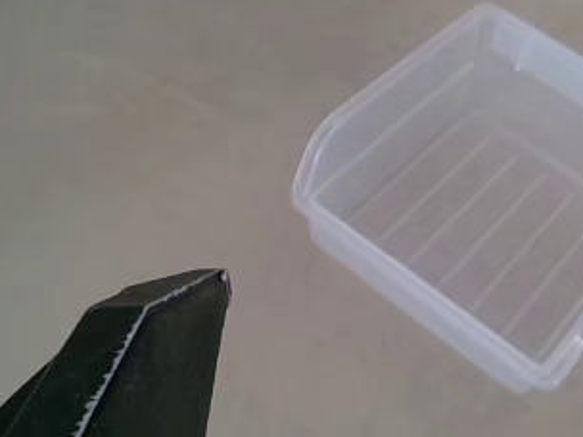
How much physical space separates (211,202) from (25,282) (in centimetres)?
6.5

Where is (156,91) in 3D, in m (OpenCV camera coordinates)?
(-0.052, -0.050, 0.307)

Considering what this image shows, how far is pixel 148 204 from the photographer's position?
0.274m

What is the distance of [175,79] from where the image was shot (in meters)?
0.312

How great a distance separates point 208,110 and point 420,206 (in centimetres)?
9.1

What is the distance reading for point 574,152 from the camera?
30.0 centimetres

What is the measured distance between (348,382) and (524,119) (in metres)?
0.144

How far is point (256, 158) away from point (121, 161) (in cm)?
4.8

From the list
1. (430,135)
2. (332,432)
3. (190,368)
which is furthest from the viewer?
(430,135)

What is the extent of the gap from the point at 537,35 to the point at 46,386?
25.4 centimetres

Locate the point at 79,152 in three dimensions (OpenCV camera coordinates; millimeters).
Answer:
(-75, -24, 287)

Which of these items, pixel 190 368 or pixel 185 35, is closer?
pixel 190 368

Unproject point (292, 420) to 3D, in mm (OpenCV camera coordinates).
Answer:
(1, 60, 228)

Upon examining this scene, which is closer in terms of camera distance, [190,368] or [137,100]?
[190,368]

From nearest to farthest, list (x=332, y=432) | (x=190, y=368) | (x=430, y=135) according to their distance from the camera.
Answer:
(x=190, y=368) < (x=332, y=432) < (x=430, y=135)

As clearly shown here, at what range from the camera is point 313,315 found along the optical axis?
249 millimetres

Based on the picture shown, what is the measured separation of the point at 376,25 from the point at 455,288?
0.461 feet

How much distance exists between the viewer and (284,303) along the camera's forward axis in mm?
251

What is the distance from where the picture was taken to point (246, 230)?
268 mm

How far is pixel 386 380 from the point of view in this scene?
236mm

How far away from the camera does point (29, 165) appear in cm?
28.3

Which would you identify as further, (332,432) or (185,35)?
(185,35)

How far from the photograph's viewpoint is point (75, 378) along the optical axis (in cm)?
7.1
